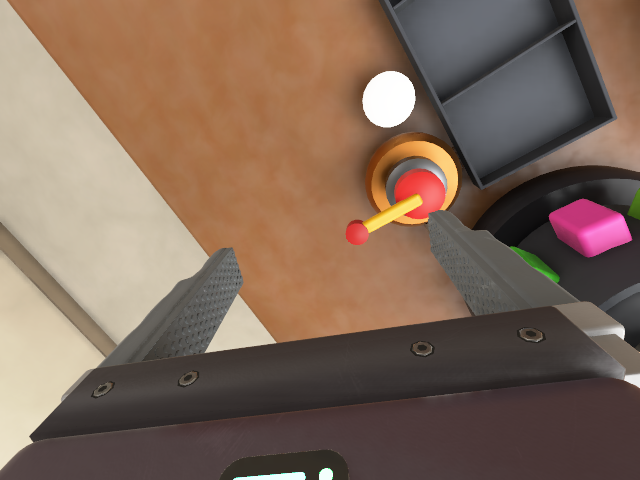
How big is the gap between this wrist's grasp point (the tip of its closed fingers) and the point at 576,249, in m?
0.275

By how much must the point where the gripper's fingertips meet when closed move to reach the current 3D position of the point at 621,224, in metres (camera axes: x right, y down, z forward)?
(0.257, -0.019, 0.097)

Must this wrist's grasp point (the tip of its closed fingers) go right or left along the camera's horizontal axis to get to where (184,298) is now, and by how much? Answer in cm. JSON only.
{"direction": "left", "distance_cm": 6.3}

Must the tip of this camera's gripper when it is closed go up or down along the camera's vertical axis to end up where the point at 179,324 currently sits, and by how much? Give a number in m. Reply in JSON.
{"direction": "down", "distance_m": 0.027}

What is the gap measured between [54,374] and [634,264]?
1.976m

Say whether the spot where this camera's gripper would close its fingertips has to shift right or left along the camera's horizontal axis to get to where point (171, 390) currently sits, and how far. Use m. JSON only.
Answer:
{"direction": "left", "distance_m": 0.038}

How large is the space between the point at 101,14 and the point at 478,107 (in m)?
0.495

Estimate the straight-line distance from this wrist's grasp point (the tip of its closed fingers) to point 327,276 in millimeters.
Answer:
332

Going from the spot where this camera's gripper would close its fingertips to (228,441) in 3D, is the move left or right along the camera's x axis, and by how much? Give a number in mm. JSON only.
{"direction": "left", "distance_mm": 21}

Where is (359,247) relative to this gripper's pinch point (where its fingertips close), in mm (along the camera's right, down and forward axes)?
(53, 6, 301)

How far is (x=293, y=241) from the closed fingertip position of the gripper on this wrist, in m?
0.318

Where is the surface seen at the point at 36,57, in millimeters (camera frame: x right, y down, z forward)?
(-1085, -699, 1240)

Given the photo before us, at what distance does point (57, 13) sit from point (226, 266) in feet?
1.648

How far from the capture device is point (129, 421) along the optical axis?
63 millimetres

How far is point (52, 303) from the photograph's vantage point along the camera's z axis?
5.226ft

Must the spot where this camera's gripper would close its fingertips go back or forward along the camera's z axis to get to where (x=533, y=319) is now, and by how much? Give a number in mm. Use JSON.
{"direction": "back", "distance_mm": 119}

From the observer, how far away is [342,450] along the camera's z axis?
1.89 inches

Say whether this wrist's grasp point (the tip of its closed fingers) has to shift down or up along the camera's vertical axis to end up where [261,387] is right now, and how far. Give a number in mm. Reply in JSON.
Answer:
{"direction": "down", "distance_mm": 24}

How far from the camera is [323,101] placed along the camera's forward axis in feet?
1.377

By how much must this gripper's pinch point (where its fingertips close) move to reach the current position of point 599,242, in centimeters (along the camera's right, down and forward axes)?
(24.5, -0.3, 10.5)
